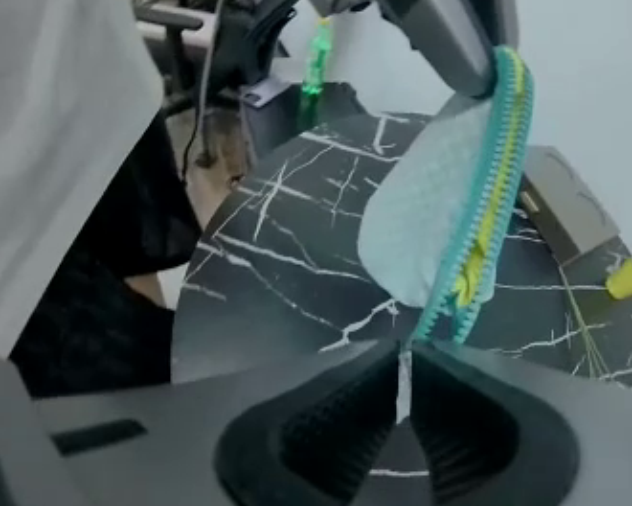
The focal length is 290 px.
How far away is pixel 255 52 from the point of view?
37.78 inches

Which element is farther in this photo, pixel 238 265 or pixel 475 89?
pixel 238 265

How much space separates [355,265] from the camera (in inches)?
13.04

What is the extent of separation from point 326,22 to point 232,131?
0.82 meters

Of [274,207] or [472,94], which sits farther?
[274,207]

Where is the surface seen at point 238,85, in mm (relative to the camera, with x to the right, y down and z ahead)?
(-343, -647, 1074)

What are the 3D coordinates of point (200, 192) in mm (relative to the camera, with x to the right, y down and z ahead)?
(-485, -235, 1211)

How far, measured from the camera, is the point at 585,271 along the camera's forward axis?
35.5 centimetres

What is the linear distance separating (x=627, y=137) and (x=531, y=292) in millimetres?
402

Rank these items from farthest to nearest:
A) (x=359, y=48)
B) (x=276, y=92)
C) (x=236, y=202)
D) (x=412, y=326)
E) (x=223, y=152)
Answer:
(x=223, y=152), (x=359, y=48), (x=276, y=92), (x=236, y=202), (x=412, y=326)

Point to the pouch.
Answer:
[435,213]

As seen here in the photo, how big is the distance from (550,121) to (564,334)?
1.556 feet

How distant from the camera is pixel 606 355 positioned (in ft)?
0.93

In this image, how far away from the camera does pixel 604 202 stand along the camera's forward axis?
1.323 ft

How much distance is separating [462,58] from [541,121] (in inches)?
23.74

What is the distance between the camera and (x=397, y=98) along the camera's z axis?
34.66 inches

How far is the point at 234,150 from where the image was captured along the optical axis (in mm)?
1317

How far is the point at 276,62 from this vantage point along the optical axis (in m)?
1.21
